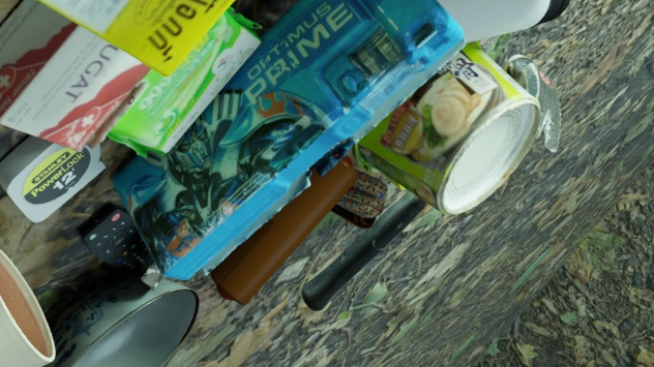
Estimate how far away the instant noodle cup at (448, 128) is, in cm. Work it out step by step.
Opposite edges: (513, 78), (403, 189)
Actual size ≈ 12.9 cm
Size in pixels = sqrt((513 - 403)^2 + (189 - 78)^2) = 156 px
Focal length ≈ 950 px
Distance from the camera = focal length * actual size / size in pixels = 950 * 12.9 / 156 = 78.6 cm
